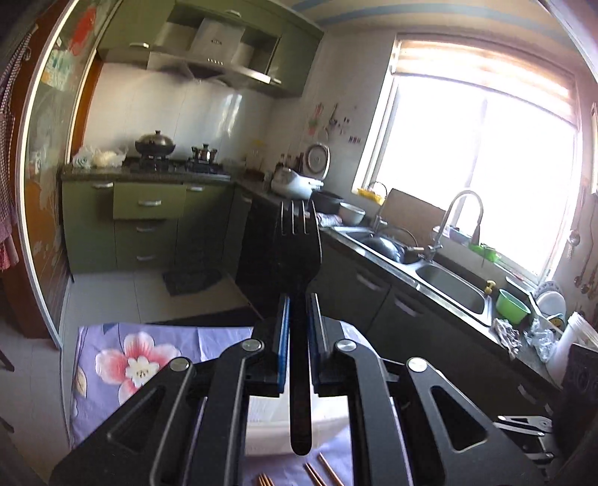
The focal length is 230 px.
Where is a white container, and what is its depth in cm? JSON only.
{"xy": [351, 215], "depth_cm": 120.5}
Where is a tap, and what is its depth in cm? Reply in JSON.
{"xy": [430, 250], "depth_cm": 96.8}
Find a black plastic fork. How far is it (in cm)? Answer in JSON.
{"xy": [298, 247], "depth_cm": 12.3}
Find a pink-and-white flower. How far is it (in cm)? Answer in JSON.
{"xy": [129, 370], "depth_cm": 25.6}
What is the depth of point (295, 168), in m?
1.772
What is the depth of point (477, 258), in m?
0.932
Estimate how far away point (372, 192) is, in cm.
144.2
